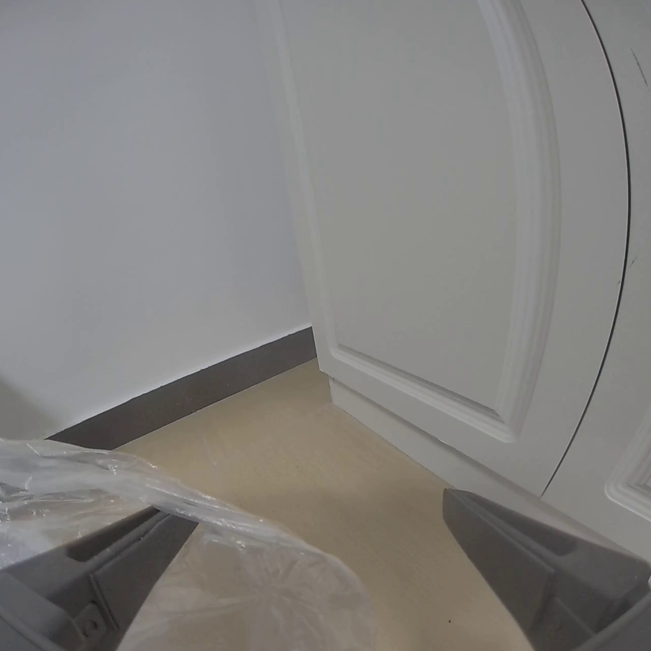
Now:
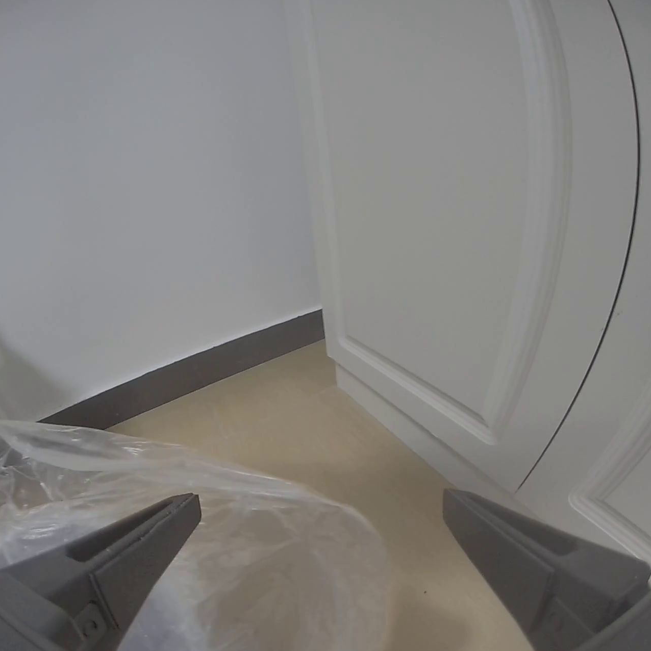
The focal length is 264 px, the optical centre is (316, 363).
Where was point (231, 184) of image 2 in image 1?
[213, 202]
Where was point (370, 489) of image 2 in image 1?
[376, 510]
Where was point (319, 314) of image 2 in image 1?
[309, 331]
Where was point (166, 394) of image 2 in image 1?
[153, 421]
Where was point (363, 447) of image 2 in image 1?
[365, 465]
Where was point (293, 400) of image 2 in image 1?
[286, 420]
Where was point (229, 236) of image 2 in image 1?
[213, 254]
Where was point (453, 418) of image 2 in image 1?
[463, 419]
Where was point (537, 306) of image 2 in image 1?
[544, 272]
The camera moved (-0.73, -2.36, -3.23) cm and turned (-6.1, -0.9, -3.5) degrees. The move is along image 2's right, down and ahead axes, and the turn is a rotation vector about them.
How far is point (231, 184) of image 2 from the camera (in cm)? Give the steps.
In image 1: (213, 202)
Lens distortion: too large to triangulate
Estimated depth ≈ 47.2 cm
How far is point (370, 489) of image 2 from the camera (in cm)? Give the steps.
In image 1: (376, 510)
Lens distortion: too large to triangulate
Estimated depth ≈ 37.5 cm
